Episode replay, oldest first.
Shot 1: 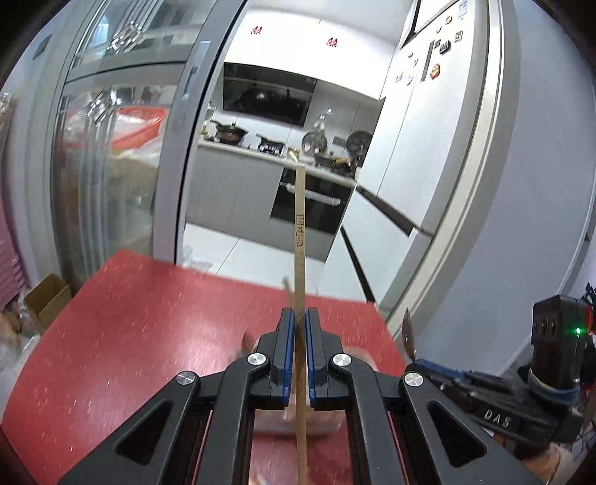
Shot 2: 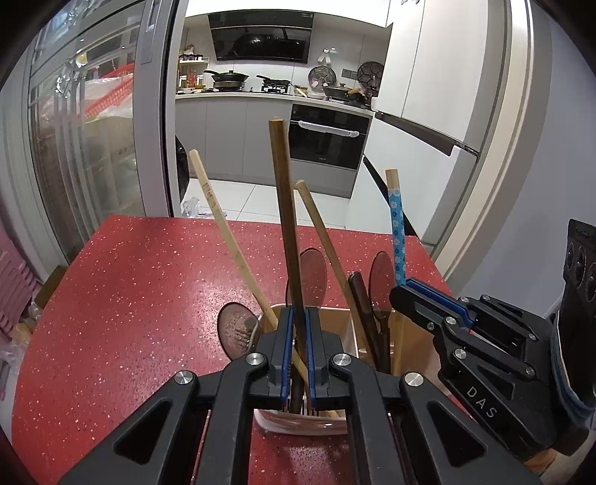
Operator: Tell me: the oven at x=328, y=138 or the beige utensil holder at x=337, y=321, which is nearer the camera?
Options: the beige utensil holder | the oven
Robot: the beige utensil holder
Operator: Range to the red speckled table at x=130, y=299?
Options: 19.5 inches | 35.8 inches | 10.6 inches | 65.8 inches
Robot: 10.6 inches
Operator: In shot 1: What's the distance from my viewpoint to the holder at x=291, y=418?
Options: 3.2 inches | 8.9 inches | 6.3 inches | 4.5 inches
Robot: 8.9 inches
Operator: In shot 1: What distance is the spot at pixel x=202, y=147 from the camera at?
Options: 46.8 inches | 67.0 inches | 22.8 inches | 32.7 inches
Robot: 67.0 inches
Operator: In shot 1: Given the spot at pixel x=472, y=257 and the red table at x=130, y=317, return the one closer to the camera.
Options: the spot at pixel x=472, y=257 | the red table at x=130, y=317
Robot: the red table at x=130, y=317
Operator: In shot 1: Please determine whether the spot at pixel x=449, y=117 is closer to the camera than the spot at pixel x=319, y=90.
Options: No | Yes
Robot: Yes
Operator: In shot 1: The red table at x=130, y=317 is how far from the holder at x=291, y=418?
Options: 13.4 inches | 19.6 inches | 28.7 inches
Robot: 13.4 inches
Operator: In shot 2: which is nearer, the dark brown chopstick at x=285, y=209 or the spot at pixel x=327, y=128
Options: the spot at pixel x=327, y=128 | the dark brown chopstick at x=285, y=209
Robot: the dark brown chopstick at x=285, y=209
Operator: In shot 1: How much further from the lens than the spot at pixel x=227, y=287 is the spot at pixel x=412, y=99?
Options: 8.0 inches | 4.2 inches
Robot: 8.0 inches
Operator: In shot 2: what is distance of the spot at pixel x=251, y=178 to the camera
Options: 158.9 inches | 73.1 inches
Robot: 73.1 inches
